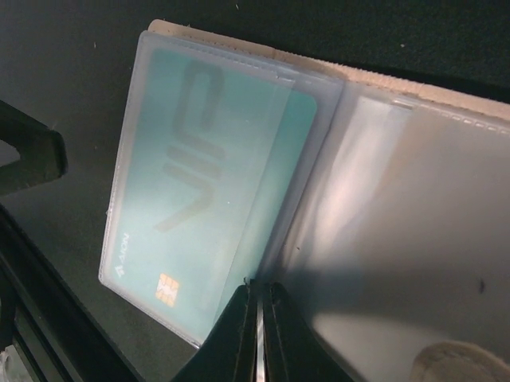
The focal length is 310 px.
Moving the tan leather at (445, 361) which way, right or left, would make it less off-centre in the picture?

Left

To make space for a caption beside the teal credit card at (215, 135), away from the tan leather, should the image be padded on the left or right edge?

Left

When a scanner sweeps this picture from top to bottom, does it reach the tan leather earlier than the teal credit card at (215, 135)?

No

